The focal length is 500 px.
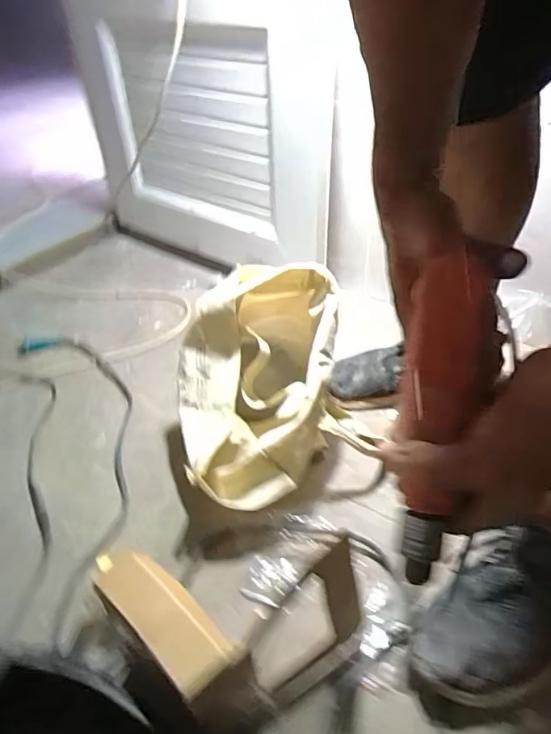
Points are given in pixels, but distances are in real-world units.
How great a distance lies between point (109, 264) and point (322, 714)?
1.08 m

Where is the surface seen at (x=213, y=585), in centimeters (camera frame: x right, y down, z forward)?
(-7.2, 25.5, 56.3)

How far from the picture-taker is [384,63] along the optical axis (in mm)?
395

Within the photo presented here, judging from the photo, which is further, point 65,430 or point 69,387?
point 69,387

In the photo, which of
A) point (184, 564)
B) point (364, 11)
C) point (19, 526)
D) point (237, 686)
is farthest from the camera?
point (19, 526)

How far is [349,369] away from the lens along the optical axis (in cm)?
80.0

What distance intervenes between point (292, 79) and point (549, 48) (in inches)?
19.09

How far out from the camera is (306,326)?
2.673ft

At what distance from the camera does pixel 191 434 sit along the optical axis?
665mm

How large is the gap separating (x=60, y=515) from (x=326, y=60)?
0.83 m

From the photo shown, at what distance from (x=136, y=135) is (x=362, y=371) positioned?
763 mm

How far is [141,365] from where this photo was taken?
91.1 cm

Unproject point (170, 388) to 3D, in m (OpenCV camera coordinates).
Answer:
(-0.186, 0.040, 0.875)

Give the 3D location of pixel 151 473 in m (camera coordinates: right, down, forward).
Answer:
(-0.176, 0.151, 0.693)

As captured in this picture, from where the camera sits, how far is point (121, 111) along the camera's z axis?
43.19 inches

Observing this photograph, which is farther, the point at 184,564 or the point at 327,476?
the point at 327,476

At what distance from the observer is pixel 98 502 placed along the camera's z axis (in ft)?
2.28

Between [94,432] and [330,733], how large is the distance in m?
0.53

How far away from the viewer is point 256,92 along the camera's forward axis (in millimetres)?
858

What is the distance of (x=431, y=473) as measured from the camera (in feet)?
1.00

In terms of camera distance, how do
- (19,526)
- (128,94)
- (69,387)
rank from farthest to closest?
(128,94) → (69,387) → (19,526)

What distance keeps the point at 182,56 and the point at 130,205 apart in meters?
0.48

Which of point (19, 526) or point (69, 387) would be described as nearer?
point (19, 526)
